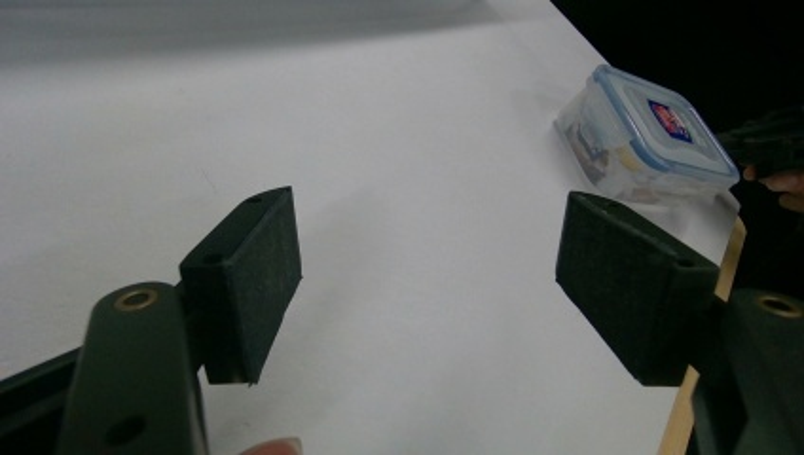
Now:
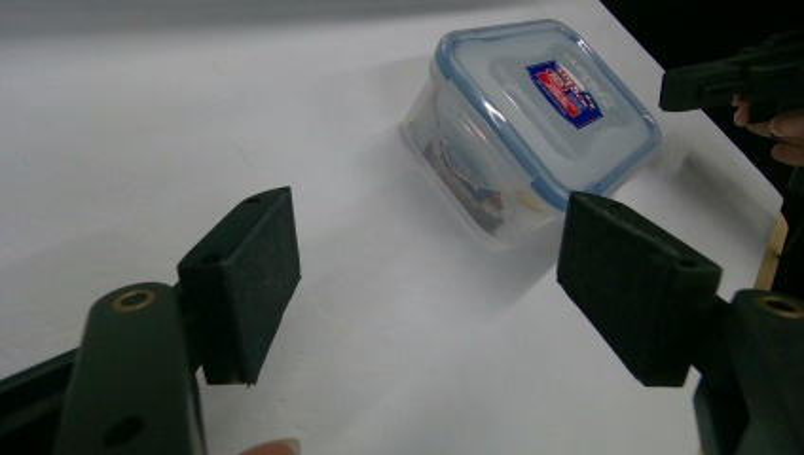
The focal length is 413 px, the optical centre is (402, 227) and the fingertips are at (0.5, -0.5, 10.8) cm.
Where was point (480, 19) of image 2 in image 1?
[447, 40]
